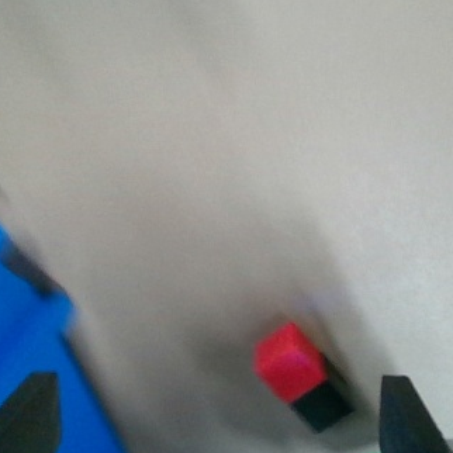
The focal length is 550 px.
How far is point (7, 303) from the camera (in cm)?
31.8
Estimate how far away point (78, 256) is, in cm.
39.2
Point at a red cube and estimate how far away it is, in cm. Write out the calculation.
Pixel: (287, 363)
Opposite edges: (265, 337), (339, 420)
Apparent size = √((339 − 265)² + (420 − 337)²) = 111 px
Physical size ≈ 7.7 cm
Depth = focal length × physical size ÷ apparent size = 550 × 7.7 ÷ 111 = 38.2 cm
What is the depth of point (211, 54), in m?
0.353
